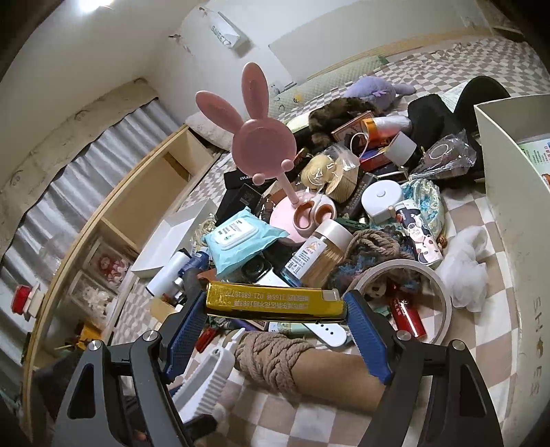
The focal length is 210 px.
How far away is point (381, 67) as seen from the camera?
65.6 centimetres

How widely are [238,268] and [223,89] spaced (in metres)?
1.296

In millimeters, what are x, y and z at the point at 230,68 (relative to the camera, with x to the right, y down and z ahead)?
(-281, -1007, 958)

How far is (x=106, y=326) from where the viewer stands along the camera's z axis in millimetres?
562

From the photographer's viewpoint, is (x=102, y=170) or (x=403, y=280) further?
(x=102, y=170)

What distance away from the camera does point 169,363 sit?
0.060 m

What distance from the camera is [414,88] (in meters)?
0.381

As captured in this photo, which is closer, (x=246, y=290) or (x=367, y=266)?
(x=246, y=290)

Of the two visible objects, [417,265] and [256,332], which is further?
[256,332]

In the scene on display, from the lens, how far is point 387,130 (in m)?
0.276

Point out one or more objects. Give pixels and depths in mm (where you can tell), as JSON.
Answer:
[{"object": "long gold foil box", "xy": [275, 301], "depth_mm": 109}, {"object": "white container", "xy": [498, 193]}]

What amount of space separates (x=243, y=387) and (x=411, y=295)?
200 mm

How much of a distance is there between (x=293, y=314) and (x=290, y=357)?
0.234 feet

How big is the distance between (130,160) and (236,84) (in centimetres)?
79.2

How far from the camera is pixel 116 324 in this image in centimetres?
55.8

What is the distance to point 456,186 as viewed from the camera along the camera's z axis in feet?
0.608

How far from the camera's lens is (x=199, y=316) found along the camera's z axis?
3.77 inches

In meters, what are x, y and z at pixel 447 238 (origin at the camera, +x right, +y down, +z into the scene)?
(0.172, 0.002, 0.164)
